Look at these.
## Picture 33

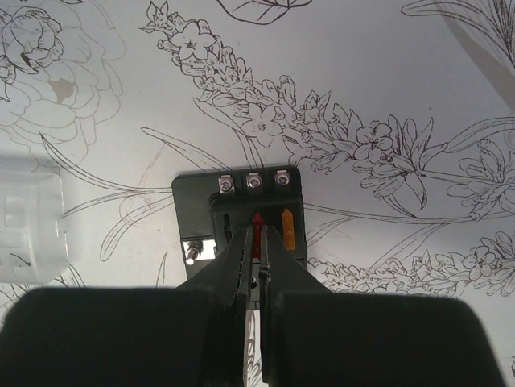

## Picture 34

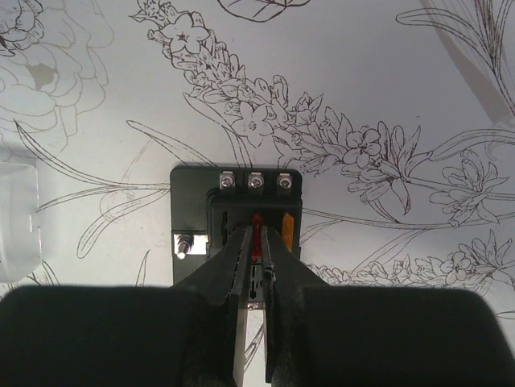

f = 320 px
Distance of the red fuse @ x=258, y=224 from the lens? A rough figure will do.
16 centimeters
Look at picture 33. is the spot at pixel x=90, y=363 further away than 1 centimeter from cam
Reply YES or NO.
YES
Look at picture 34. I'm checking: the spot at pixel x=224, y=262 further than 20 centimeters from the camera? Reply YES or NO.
NO
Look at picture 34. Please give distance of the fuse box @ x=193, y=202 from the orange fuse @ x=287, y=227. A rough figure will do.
5 centimeters
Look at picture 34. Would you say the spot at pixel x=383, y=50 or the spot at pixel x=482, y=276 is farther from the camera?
the spot at pixel x=482, y=276
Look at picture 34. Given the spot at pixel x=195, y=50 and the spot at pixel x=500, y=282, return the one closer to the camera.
the spot at pixel x=195, y=50
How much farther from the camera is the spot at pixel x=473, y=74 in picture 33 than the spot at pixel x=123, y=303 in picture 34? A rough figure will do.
13 centimeters
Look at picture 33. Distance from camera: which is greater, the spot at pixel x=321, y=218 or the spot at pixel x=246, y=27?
the spot at pixel x=321, y=218
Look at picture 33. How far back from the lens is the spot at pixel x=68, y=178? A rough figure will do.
18 centimeters
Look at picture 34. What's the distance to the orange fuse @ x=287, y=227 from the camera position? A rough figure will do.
16 centimeters
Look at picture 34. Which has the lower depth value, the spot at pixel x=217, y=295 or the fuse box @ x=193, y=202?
the spot at pixel x=217, y=295
